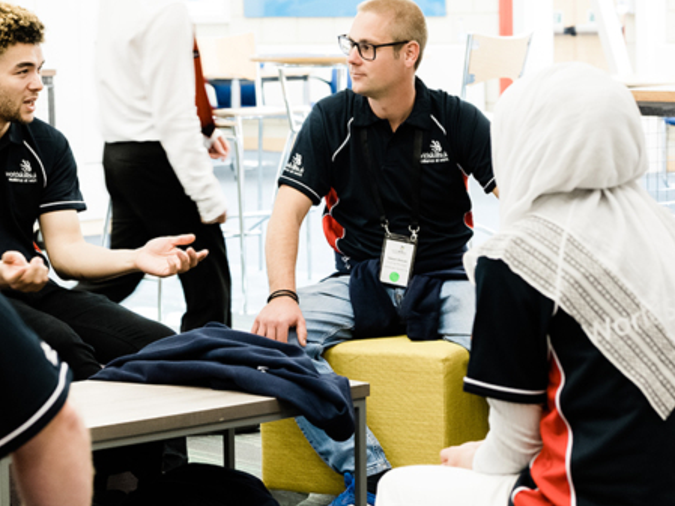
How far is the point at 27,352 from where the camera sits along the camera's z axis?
1048 mm

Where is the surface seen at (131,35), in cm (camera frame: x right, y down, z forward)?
(-59, -62, 303)

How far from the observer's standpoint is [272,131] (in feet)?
37.3

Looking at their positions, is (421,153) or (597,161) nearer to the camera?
(597,161)

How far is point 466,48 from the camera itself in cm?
457

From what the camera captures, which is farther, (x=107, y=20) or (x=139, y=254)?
(x=107, y=20)

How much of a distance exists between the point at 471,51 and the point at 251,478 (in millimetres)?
2912

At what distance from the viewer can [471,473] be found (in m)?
1.60

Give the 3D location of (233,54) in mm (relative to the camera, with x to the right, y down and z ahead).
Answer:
(-628, -1202, 6420)

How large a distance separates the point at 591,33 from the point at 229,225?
554 cm

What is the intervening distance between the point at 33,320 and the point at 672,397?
1.62 meters

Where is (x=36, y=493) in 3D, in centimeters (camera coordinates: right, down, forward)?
(-32, 26, 113)

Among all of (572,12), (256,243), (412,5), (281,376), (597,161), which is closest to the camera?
(597,161)

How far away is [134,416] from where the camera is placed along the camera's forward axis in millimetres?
1609

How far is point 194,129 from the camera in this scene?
307cm

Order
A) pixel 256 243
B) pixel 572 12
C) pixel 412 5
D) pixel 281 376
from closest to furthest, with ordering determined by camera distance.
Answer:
pixel 281 376
pixel 412 5
pixel 256 243
pixel 572 12

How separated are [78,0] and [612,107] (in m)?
5.18

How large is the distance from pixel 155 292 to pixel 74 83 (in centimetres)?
163

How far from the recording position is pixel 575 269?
1.41 meters

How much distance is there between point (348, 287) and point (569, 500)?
148cm

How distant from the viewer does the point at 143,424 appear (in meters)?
1.59

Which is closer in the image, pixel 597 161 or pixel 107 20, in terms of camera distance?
pixel 597 161

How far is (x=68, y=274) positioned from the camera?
9.12 ft
